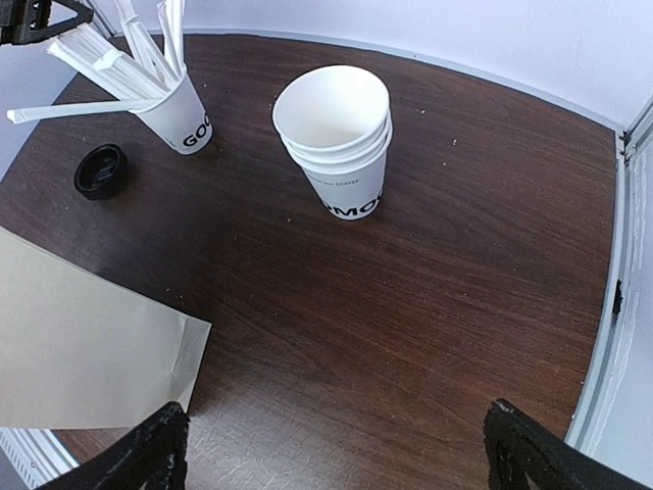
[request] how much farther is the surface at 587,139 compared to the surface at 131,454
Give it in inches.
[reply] 11.5 inches
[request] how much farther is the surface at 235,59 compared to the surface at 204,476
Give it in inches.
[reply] 8.8 inches
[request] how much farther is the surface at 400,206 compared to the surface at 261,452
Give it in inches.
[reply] 2.9 inches
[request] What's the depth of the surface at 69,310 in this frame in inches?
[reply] 6.7 inches
